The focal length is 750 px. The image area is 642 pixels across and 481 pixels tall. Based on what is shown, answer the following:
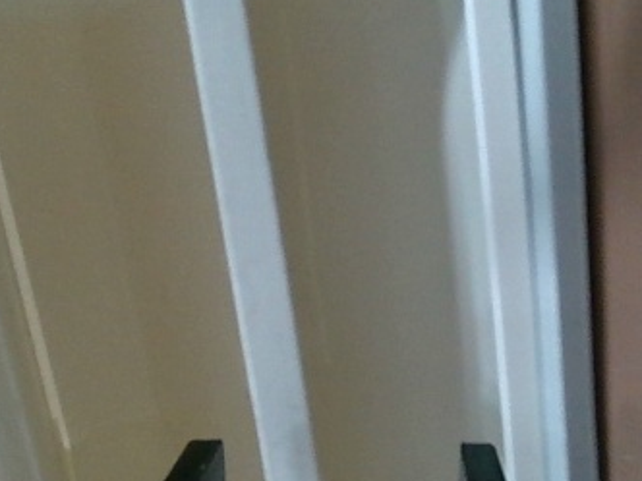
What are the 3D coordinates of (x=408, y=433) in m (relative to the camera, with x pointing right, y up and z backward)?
(0.034, -0.074, -0.286)

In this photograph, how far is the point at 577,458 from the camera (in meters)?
0.208

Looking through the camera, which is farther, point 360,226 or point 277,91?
point 277,91

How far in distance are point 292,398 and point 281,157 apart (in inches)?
7.56

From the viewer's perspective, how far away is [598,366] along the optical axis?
0.206m

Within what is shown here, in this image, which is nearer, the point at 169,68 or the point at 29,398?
the point at 169,68

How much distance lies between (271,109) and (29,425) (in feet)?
0.571

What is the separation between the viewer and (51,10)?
0.855 feet

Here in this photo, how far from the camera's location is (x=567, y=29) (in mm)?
183

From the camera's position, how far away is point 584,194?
196mm

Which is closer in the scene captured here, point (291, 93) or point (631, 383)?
point (631, 383)

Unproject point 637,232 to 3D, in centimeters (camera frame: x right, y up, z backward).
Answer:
(7.9, 0.2, -18.1)

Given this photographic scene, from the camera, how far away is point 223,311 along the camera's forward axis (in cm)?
17.4

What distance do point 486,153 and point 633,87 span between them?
0.130 ft

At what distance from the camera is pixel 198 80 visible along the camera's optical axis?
15.4cm

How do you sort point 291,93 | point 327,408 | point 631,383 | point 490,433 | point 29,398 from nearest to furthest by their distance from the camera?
point 631,383 < point 490,433 < point 29,398 < point 291,93 < point 327,408

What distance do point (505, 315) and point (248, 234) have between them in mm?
80

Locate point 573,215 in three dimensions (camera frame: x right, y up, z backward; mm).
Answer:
(67, 7, -194)

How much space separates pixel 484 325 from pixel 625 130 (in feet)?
0.217

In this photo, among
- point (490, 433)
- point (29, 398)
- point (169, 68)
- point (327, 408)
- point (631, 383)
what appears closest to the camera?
point (169, 68)

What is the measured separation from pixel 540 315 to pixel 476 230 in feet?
0.095

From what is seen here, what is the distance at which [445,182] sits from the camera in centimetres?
21.3

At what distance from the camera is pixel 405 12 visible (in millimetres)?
219
